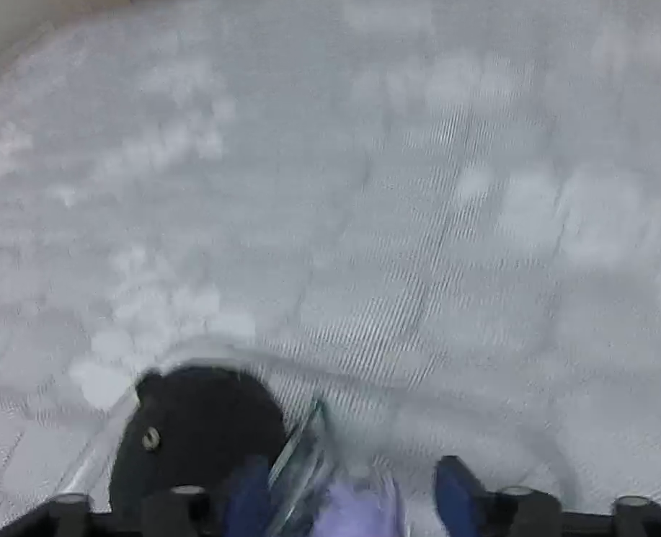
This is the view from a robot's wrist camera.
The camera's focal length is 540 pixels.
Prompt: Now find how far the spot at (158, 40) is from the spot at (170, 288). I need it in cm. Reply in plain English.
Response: Between the spot at (170, 288) and the spot at (158, 40), the distance is 73.8 centimeters.

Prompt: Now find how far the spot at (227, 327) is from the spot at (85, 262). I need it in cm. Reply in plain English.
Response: Between the spot at (85, 262) and the spot at (227, 327), the distance is 16.7 centimeters.

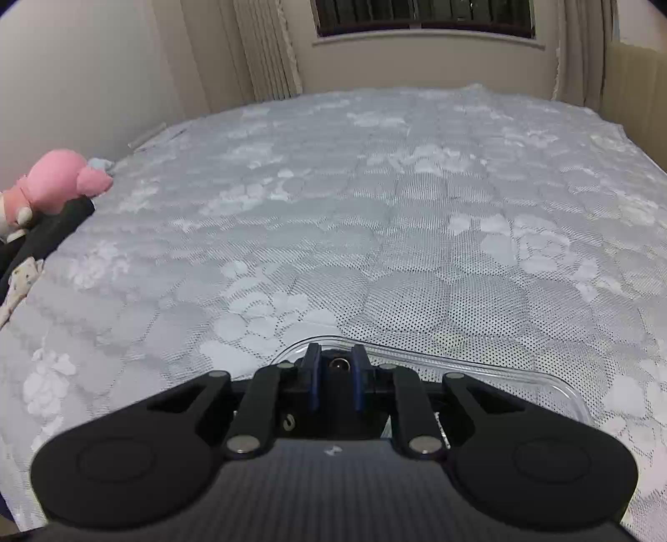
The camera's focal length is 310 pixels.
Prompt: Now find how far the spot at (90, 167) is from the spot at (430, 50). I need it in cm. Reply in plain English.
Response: Between the spot at (430, 50) and the spot at (90, 167), the distance is 183.3 centimeters.

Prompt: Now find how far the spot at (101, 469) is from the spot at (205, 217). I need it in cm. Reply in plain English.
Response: Between the spot at (205, 217) and the spot at (101, 469), the distance is 45.7 centimeters.

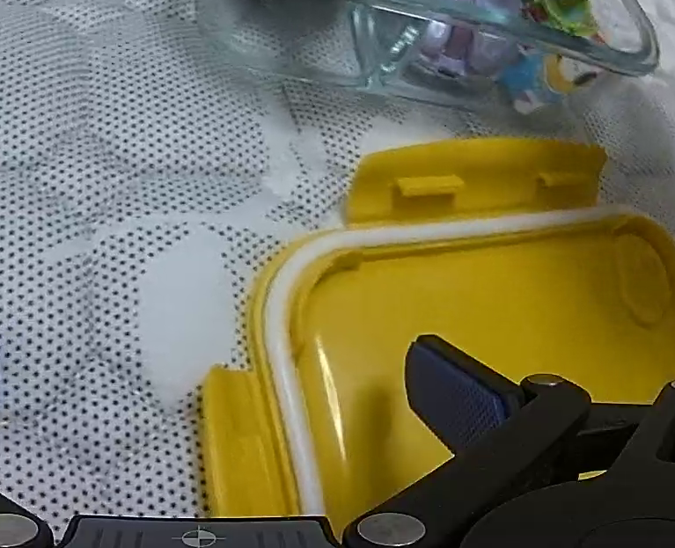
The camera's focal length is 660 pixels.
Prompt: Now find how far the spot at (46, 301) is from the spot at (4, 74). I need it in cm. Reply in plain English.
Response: Between the spot at (4, 74) and the spot at (46, 301), the distance is 8.0 centimeters.

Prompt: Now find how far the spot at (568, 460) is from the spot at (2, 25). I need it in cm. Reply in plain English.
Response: Between the spot at (2, 25) and the spot at (568, 460), the distance is 20.7 centimeters.

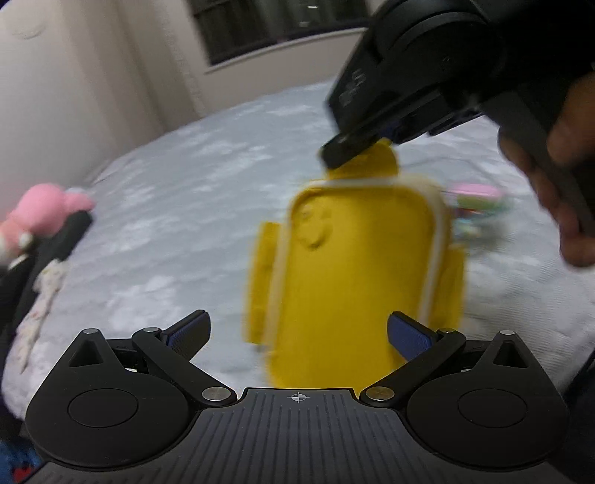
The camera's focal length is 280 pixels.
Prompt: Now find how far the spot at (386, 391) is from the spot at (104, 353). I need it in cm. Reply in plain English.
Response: Between the spot at (104, 353) and the spot at (386, 391), the distance is 8.4 centimeters.

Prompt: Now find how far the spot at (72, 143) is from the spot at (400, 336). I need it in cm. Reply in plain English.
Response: Between the spot at (400, 336) and the spot at (72, 143), the distance is 169.1 centimeters.

